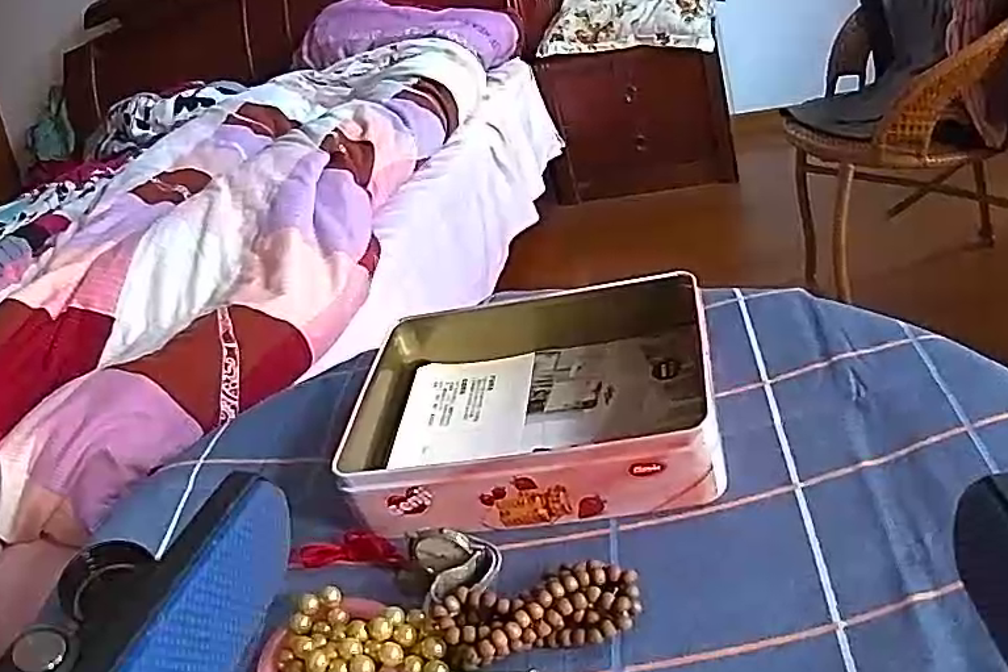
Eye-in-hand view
- Is the width of the pink tin @ (672, 464) shorter than 0.095m?
= No.
- Pretend the robot grabs the red yarn bow and brings it to the pink tin @ (672, 464). Does the gripper carry it left or right in the frame?
= right
